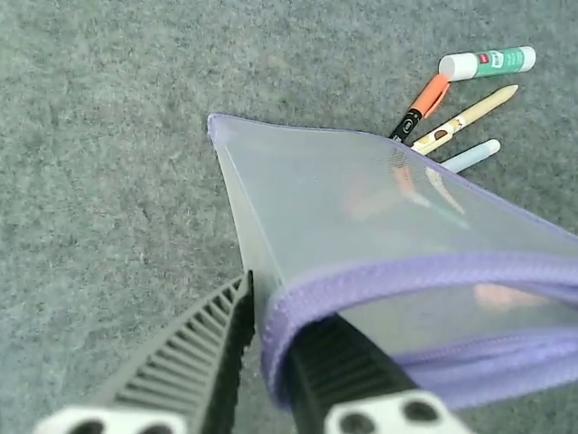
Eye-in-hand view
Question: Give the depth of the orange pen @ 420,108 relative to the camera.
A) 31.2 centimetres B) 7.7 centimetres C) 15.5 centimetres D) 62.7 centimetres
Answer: A

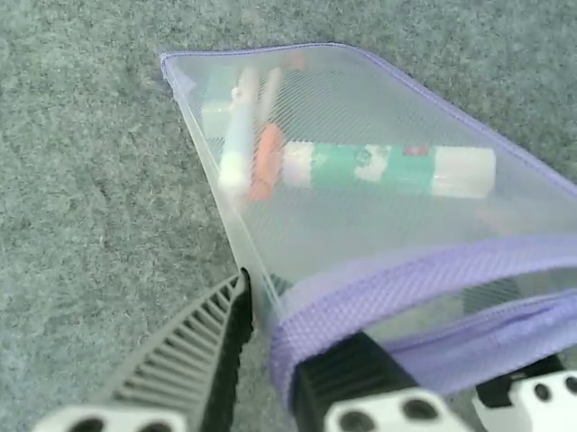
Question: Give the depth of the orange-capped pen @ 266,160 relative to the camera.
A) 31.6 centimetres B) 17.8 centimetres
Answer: B

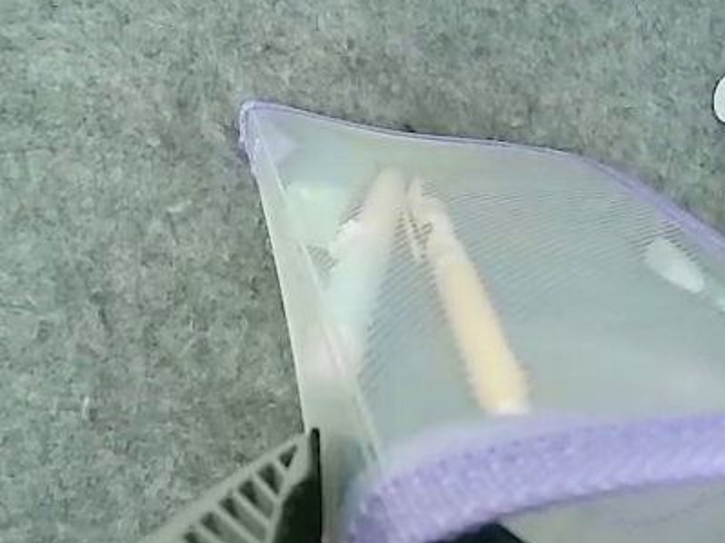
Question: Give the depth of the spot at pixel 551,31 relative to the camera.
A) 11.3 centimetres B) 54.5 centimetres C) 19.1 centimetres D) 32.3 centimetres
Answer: D

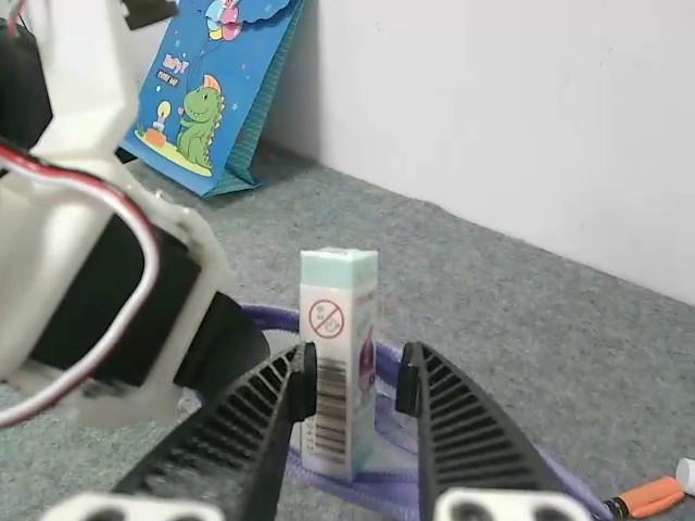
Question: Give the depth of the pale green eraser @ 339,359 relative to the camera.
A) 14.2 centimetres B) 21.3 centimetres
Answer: A

